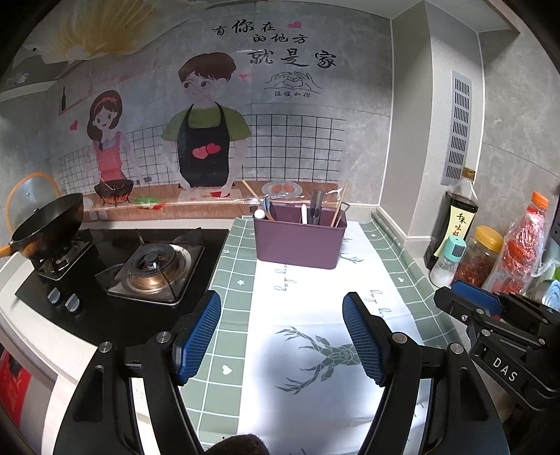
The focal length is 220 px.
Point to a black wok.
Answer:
[49, 224]

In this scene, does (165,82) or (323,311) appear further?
(165,82)

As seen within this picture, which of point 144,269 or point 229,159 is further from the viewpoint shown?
point 229,159

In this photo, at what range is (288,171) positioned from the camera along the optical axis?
0.60m

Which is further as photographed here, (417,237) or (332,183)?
(332,183)

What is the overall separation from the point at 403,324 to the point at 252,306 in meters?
0.28

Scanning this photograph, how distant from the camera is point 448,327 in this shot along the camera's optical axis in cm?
28.5

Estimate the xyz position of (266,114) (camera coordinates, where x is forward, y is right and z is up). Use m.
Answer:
(0.511, -0.037, 0.326)

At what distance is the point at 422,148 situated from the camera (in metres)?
0.38

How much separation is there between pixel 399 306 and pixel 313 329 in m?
0.18

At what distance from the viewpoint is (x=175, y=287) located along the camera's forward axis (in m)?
0.38

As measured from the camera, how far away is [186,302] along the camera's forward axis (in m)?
0.36

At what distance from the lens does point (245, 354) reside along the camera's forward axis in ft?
0.93

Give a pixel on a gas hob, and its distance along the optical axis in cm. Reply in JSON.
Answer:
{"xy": [154, 266], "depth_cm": 40.3}

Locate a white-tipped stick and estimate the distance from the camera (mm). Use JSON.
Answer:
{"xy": [260, 214], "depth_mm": 425}

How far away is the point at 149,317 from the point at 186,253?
0.20 m

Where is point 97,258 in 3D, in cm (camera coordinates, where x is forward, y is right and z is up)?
(44.7, -52.5, -6.3)

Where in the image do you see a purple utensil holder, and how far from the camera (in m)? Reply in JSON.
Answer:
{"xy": [299, 242], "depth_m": 0.435}

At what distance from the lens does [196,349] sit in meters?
0.08

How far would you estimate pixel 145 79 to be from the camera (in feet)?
1.37

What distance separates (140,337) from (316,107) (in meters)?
0.65
